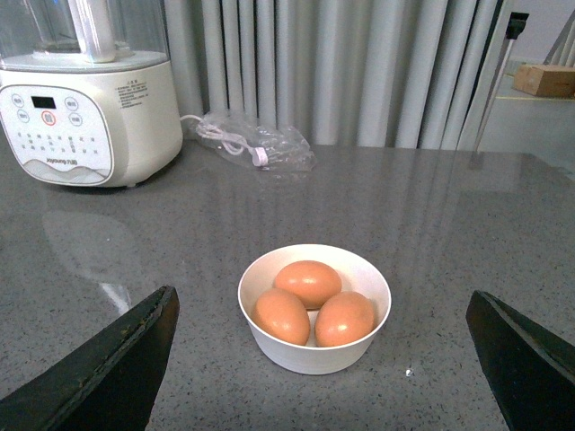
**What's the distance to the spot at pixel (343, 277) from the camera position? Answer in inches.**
12.7 in

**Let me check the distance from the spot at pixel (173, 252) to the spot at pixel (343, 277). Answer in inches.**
7.7 in

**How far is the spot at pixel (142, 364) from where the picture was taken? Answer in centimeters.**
8.1 cm

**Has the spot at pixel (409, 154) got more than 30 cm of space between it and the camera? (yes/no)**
Yes

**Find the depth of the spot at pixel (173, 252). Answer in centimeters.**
40.1 cm

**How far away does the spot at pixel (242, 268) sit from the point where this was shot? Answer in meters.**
0.379 m

